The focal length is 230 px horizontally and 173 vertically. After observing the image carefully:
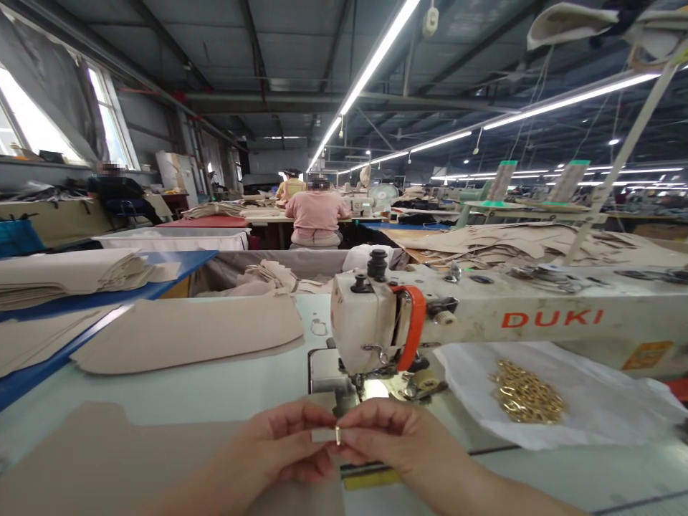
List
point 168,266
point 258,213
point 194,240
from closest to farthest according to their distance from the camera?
point 168,266, point 194,240, point 258,213

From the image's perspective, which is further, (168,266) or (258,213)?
(258,213)

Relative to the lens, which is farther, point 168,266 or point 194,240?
point 194,240

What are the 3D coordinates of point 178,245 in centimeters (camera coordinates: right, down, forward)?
(-86.6, -8.6, 120.2)

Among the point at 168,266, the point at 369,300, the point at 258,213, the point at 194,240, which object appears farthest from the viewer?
the point at 258,213

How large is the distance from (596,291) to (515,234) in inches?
32.52

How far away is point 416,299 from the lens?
16.3cm

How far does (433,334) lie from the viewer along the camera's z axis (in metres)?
0.212

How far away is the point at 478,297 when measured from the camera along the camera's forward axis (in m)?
0.210

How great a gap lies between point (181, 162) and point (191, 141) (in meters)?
0.832

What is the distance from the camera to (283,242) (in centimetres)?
216.5

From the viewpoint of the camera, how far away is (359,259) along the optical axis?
1.074 meters

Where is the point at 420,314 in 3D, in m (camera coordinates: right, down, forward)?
(0.053, 0.052, 0.162)

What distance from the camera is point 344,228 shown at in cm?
208.7

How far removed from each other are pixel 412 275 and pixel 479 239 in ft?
2.968

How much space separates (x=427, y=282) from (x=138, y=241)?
1536 millimetres

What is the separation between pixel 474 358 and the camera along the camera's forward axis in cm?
37.3

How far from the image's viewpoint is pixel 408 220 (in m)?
2.025

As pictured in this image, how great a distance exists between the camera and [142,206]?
2.980 m

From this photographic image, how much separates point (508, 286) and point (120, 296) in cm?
72.7

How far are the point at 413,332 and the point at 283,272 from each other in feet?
1.938

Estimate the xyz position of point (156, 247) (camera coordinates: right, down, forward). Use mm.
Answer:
(-981, -71, 1202)
